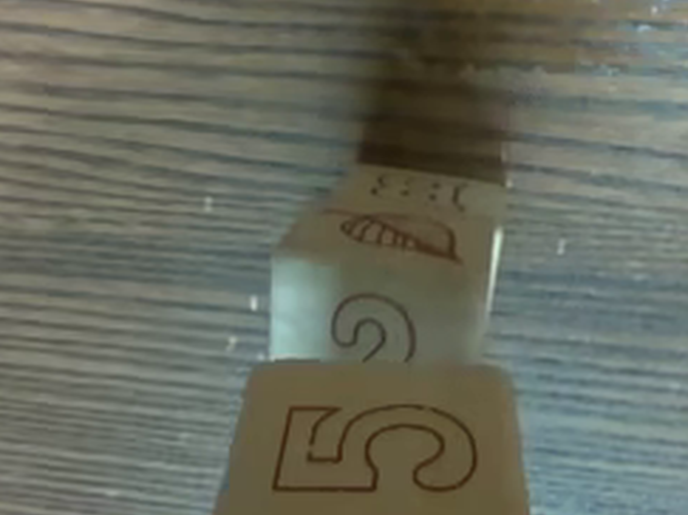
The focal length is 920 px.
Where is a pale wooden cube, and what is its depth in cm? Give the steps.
Pixel: (389, 250)
Endpoints: (273, 260), (496, 269)
Size in pixels = √((496 − 273)² + (269 − 260)²) = 223 px
True size ≈ 3.3 cm
Distance from the camera = focal length × true size ÷ size in pixels = 920 × 3.3 ÷ 223 = 13.6 cm
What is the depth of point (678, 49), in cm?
16.8
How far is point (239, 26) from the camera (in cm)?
17.6
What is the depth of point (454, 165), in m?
0.180
